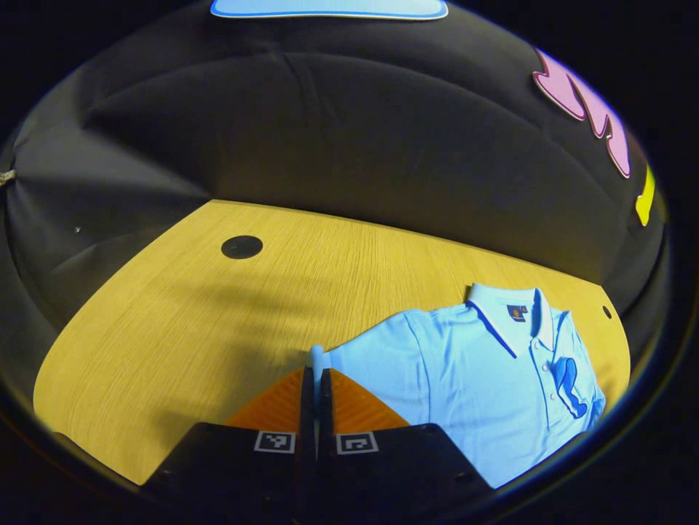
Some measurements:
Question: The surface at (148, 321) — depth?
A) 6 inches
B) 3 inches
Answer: A

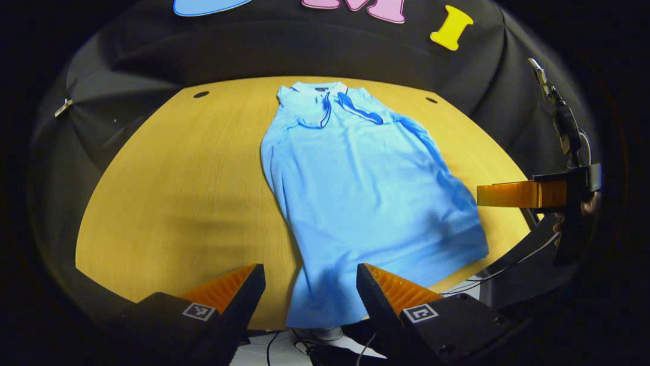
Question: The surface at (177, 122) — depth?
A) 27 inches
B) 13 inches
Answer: B

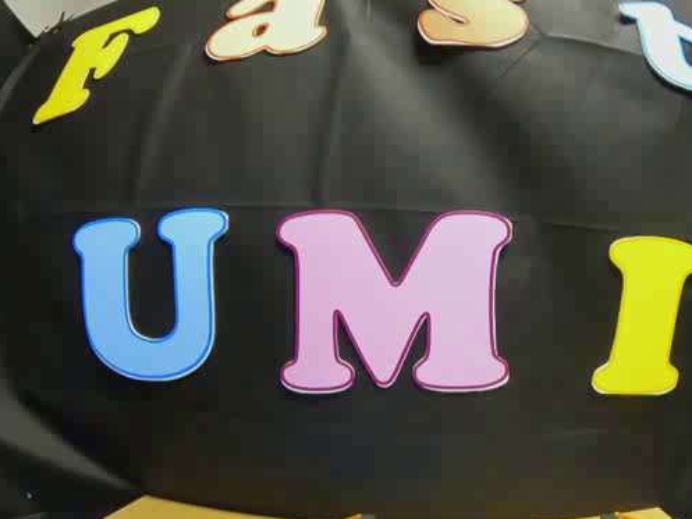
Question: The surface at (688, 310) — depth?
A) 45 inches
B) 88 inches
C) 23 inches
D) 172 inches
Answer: C

